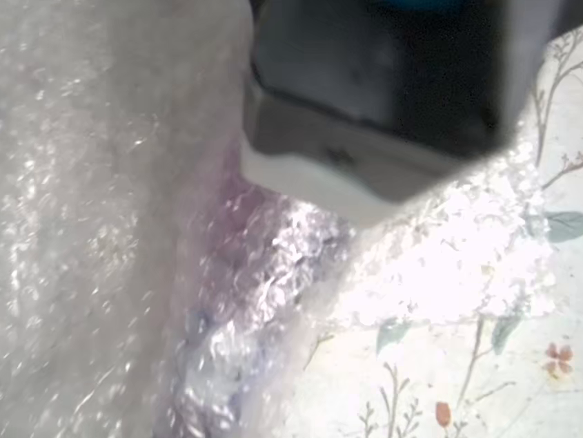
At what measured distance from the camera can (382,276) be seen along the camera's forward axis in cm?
20.5

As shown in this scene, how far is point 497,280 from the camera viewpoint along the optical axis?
0.21 meters

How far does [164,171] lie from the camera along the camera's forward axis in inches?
7.97

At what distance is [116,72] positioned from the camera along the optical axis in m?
0.21

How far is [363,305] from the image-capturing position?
202 millimetres

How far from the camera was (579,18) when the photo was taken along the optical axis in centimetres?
12.5

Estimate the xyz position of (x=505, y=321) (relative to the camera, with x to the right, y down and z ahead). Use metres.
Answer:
(0.076, 0.038, 0.207)

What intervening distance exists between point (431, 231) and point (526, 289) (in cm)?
3.8

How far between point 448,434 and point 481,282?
56mm

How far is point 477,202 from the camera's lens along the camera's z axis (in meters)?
0.21

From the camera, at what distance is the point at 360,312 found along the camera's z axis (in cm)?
20.1

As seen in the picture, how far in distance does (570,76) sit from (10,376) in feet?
0.85

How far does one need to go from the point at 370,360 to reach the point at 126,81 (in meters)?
0.15

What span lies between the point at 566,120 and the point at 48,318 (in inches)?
8.83

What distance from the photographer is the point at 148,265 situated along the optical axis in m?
0.19

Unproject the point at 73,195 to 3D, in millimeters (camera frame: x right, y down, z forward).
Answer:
(-98, -11, 195)

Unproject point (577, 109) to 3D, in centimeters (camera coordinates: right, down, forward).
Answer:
(10.5, -3.9, 22.7)
